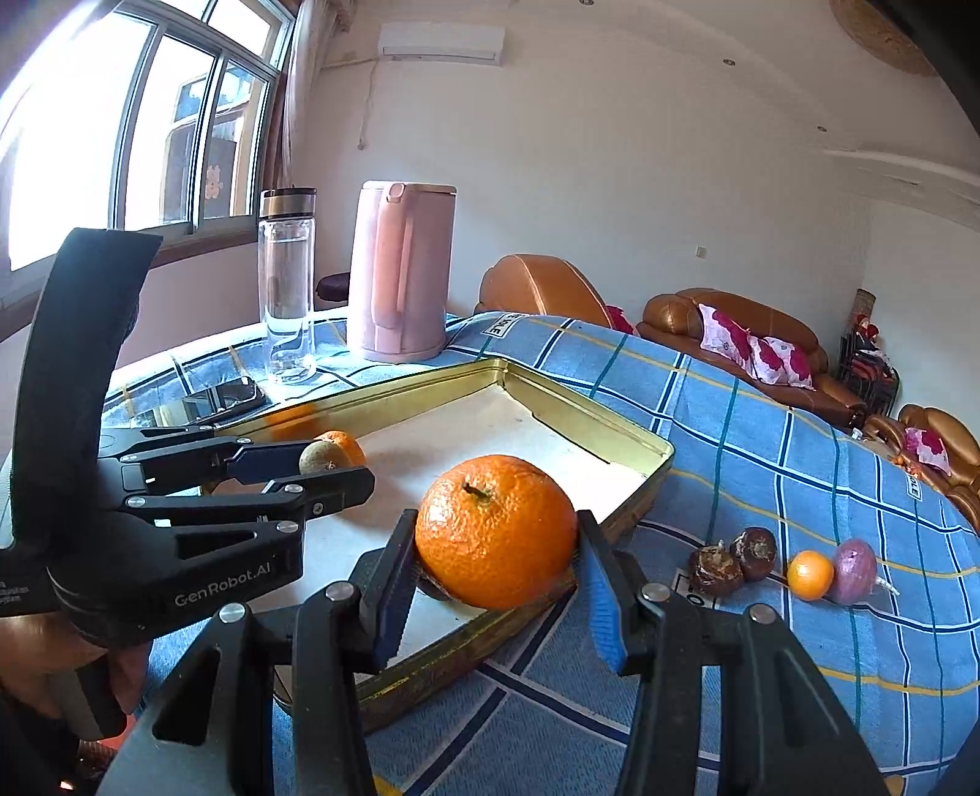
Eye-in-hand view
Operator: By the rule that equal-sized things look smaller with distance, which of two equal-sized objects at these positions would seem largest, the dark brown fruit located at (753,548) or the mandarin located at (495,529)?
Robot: the mandarin
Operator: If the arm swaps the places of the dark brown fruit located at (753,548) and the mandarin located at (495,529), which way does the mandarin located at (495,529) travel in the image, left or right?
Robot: right
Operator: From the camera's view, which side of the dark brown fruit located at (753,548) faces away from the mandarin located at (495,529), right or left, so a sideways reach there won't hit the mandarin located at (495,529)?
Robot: right
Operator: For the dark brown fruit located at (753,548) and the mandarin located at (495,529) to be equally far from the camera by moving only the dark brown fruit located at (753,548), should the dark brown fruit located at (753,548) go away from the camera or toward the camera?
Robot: toward the camera
